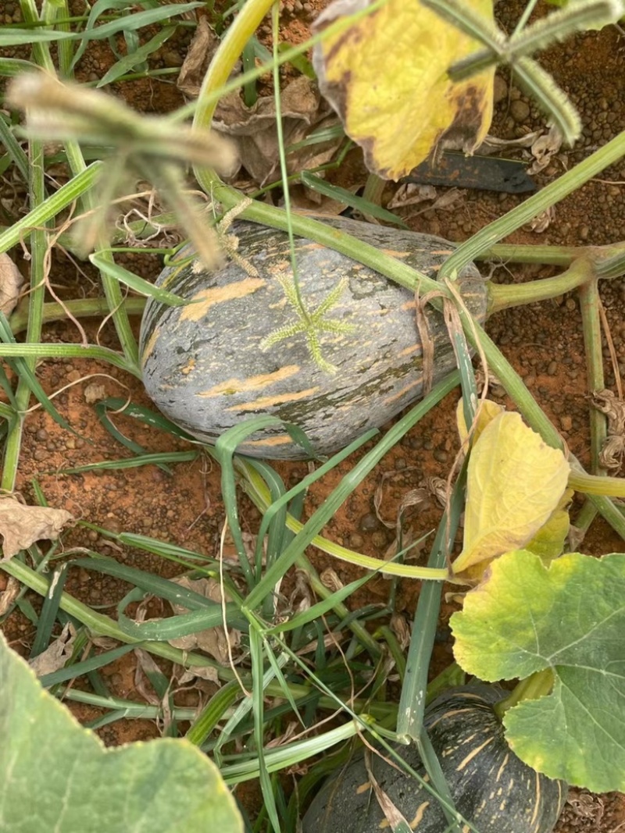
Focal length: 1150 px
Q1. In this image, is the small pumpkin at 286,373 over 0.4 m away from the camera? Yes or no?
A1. Yes

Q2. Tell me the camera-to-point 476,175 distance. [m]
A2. 0.963 m

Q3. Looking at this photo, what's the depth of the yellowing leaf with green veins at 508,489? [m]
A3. 0.760 m

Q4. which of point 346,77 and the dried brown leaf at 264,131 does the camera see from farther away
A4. The dried brown leaf at 264,131

